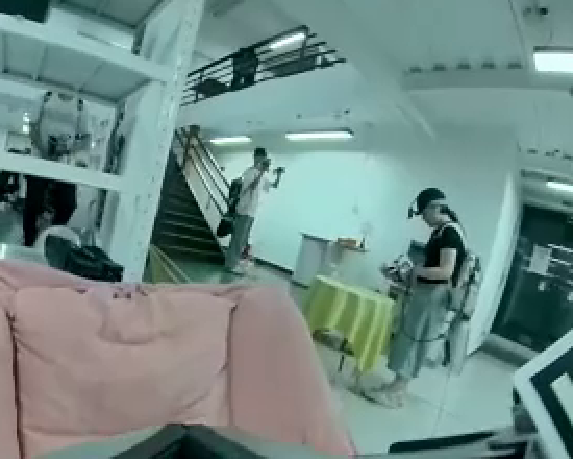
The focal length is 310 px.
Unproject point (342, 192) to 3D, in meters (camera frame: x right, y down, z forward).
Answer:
(0.811, -0.524, 4.725)

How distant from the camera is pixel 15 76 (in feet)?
3.351

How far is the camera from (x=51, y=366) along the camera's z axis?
0.283 metres

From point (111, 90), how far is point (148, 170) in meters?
0.407

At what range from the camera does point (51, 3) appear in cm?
74.9

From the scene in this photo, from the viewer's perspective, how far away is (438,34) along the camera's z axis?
2475 mm

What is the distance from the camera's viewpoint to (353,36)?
8.590 ft

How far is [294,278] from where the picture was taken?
4776 mm

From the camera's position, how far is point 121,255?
1333 mm

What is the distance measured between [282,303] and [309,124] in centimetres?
471.1

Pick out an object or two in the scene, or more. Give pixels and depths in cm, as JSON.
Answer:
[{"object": "armchair", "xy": [96, 347], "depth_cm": 33.5}]

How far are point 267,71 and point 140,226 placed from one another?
4.185 meters

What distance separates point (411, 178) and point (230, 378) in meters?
4.174

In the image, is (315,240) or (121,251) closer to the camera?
(121,251)

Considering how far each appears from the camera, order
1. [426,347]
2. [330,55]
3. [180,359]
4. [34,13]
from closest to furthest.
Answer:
[180,359], [34,13], [426,347], [330,55]

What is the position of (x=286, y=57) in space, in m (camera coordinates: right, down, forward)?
(0.108, -2.580, 4.646)

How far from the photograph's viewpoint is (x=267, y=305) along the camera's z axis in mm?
577

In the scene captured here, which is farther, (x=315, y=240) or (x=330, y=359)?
(x=315, y=240)
